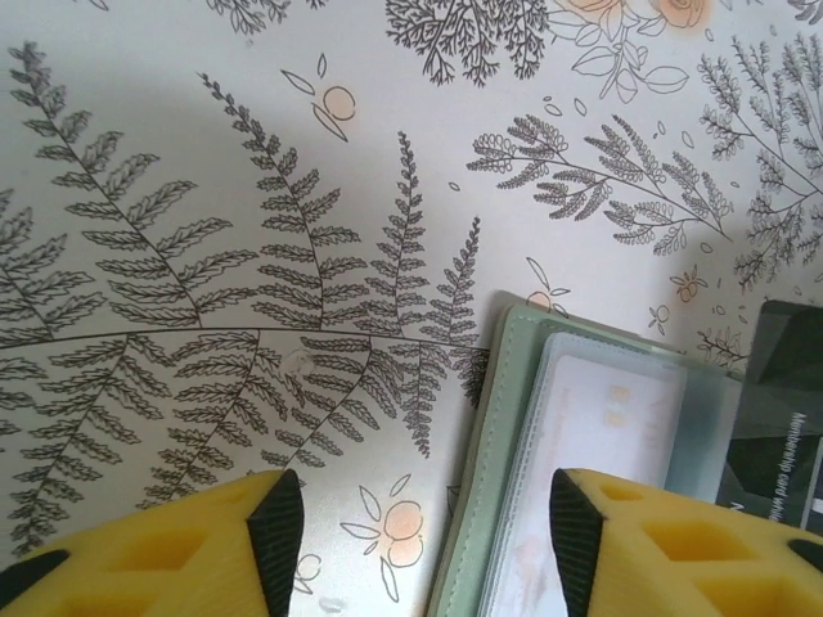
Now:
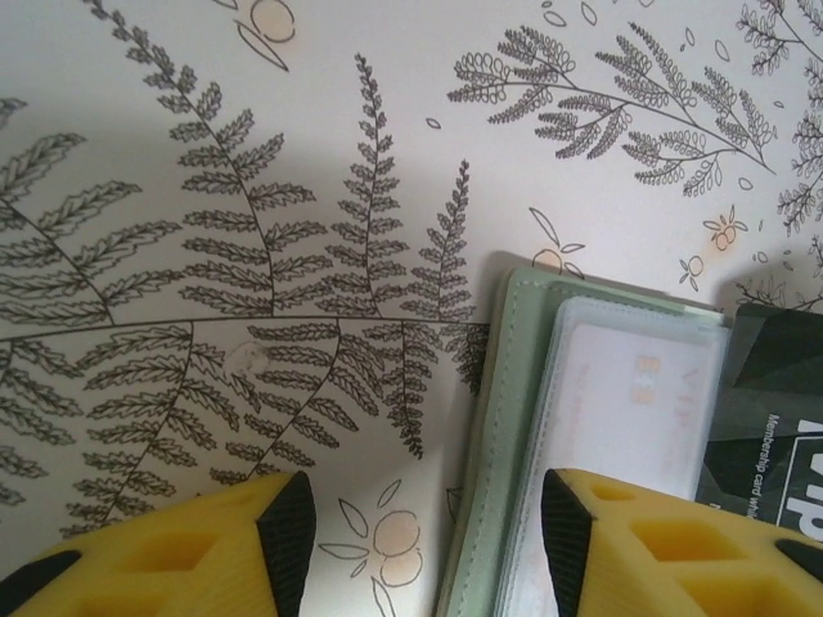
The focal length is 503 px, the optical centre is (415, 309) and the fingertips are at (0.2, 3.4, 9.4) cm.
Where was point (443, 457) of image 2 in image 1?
[445, 458]
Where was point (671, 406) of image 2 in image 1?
[639, 431]
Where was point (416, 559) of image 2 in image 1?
[417, 545]
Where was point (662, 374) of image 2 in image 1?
[632, 403]
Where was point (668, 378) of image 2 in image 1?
[636, 406]
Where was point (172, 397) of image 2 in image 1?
[239, 389]
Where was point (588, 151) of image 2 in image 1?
[575, 214]
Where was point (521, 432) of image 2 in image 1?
[511, 441]
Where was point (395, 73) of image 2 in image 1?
[427, 147]
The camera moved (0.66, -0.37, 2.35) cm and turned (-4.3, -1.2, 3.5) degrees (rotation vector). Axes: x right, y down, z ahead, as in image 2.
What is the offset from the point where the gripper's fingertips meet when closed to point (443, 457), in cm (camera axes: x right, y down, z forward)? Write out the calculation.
Match in image 1: (445, 458)
Lens distortion: small
Corrected for the turn = (445, 458) rotated by (4.3, 1.2, -3.5) degrees = (463, 416)
Disparity in y = 416 − 457 = -41 px
Pixels from centre = 416 − 309 = 107 px
Depth = (focal length × move down − pixels from centre × move ahead) ÷ disparity = (503 × (-0.37) − 107 × 2.35) ÷ (-41) = (-186.11 − 251.45) ÷ (-41) = -437.56 ÷ (-41) = 10.7 cm
Right of the camera = (x − centre x) × depth ÷ focal length = (443 − 415) × 10.7 ÷ 503 = 0.6 cm
Down from the camera = (y − centre y) × depth ÷ focal length = (457 − 309) × 10.7 ÷ 503 = 3.1 cm
Offset = (right, down, depth) − fingertips = (0.6, 3.1, 10.7) − (0.2, 3.4, 9.4) = (0.4, -0.3, 1.3) cm
Between the fingers? maybe
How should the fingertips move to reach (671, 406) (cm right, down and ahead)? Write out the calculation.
Match in image 1: (639, 431)
Lens distortion: small
Corrected for the turn = (639, 431) rotated by (4.3, 1.2, -3.5) degrees = (654, 379)
Disparity in y = 379 − 406 = -27 px
Pixels from centre = 379 − 309 = 70 px
Depth = (focal length × move down − pixels from centre × move ahead) ÷ disparity = (503 × (-0.37) − 70 × 2.35) ÷ (-27) = (-186.11 − 164.5) ÷ (-27) = -350.61 ÷ (-27) = 13.0 cm
Right of the camera = (x − centre x) × depth ÷ focal length = (671 − 415) × 13.0 ÷ 503 = 6.6 cm
Down from the camera = (y − centre y) × depth ÷ focal length = (406 − 309) × 13.0 ÷ 503 = 2.5 cm
Offset = (right, down, depth) − fingertips = (6.6, 2.5, 13.0) − (0.2, 3.4, 9.4) = (6.4, -0.9, 3.6) cm
Between the fingers? no
